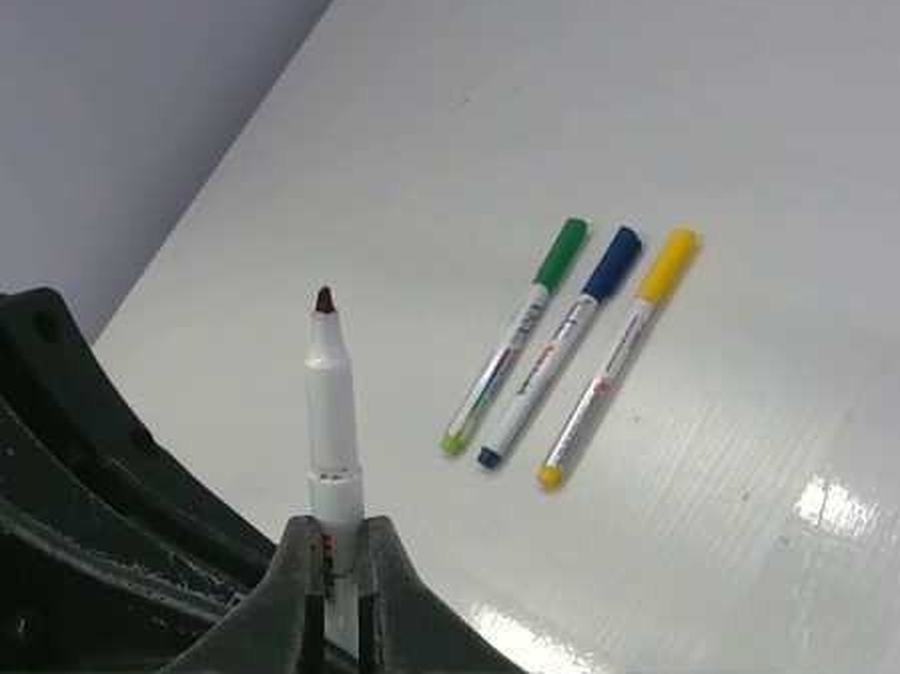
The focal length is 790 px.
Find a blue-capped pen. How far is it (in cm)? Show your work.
Position in the image: (624, 249)
Edge pixels: (487, 468), (633, 234)
Apparent span = sqrt((633 - 487)**2 + (468 - 234)**2) = 276 px
Physical span ~ 13.9 cm
Depth = focal length * physical span / apparent span = 790 * 13.9 / 276 = 39.8 cm
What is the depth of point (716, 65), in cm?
42.1
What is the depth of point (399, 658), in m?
0.081
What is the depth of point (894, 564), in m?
0.275
